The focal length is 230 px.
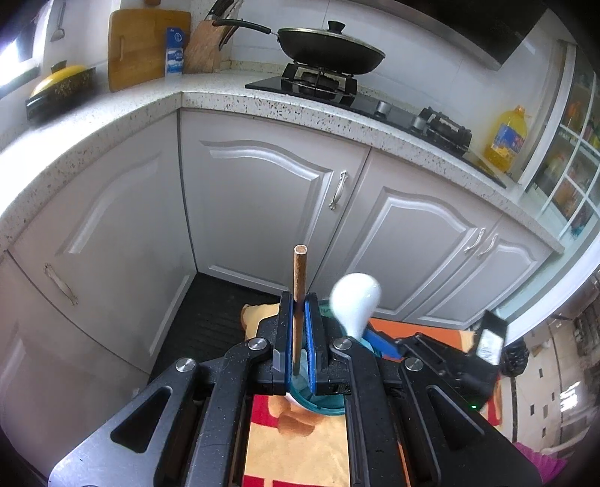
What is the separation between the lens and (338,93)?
0.542 metres

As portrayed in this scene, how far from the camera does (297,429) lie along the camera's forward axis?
0.249 m

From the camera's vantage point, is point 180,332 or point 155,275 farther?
point 180,332

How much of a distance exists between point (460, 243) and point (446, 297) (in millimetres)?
305

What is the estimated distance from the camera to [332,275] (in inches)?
29.84

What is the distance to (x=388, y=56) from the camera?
25.08 inches

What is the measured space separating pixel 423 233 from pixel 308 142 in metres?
0.386

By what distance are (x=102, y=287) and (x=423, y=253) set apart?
0.815 meters

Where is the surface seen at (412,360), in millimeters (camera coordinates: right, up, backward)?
(41, -41, -67)

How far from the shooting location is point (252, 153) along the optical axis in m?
0.490

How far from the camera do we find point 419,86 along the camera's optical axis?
69.1 cm

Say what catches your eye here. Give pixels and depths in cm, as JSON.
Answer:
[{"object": "paddle", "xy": [354, 300], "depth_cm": 21.6}, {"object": "wok", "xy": [330, 48], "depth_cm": 41.4}, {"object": "thin brown wooden stick", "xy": [300, 277], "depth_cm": 10.5}, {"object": "teal cup", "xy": [318, 404], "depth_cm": 19.3}]

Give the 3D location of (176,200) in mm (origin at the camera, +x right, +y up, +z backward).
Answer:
(-341, 127, -585)

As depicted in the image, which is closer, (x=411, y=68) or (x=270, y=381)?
(x=270, y=381)

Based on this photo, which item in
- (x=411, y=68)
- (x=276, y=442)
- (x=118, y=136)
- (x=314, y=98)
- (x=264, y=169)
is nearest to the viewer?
(x=276, y=442)

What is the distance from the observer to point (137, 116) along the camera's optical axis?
0.283m

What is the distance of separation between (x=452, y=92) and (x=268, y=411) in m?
1.206

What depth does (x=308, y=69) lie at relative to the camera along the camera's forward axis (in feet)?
1.847
